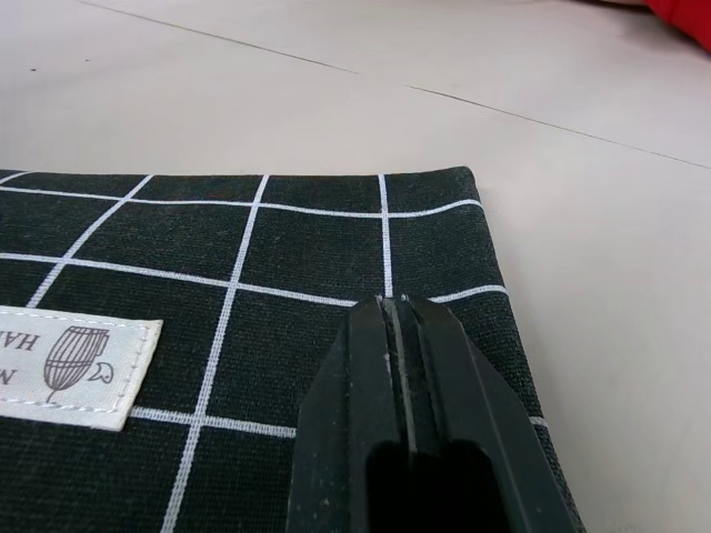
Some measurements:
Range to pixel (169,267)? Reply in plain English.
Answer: Depth: 11.5cm.
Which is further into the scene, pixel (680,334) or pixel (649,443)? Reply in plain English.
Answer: My answer is pixel (680,334).
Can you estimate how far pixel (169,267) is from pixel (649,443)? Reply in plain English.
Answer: Looks like 12.5cm.
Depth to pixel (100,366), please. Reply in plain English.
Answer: The depth is 9.2cm.
